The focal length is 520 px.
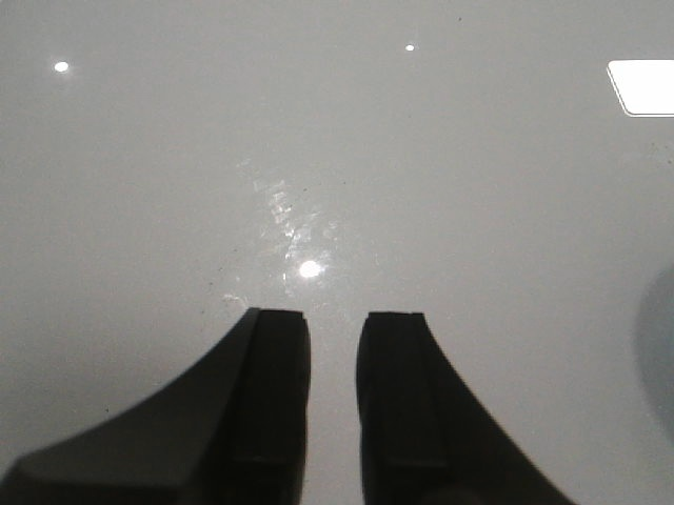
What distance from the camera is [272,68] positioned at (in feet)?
1.544

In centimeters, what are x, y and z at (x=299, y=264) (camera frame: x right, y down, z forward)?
(-2.6, 2.4, 35.1)

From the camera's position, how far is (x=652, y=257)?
1.143 ft

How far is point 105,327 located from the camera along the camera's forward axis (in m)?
0.329

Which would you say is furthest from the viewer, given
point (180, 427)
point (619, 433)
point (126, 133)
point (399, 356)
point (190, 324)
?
point (126, 133)

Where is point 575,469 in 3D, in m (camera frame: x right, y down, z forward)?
(0.126, 0.127, 0.276)

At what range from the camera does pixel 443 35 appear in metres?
0.493

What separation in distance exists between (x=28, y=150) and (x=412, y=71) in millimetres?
328

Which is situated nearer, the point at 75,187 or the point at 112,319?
the point at 112,319

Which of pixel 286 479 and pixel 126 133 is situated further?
pixel 126 133

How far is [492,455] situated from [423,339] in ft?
0.108

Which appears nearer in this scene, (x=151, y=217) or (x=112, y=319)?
(x=112, y=319)

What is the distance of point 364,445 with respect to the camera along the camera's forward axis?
0.085 metres

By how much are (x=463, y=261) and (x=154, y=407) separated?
11.63 inches

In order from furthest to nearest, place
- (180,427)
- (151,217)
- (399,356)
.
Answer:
1. (151,217)
2. (399,356)
3. (180,427)

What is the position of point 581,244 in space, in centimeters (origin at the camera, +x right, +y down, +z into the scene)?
(16.7, 1.1, 35.6)

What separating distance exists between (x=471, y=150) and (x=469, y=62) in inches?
4.29

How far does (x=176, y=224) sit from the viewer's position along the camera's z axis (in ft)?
1.223

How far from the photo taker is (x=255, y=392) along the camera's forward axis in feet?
0.281

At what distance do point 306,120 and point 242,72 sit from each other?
0.289ft

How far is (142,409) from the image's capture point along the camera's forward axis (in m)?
0.076

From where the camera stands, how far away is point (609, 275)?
1.120 ft

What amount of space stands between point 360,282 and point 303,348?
243mm
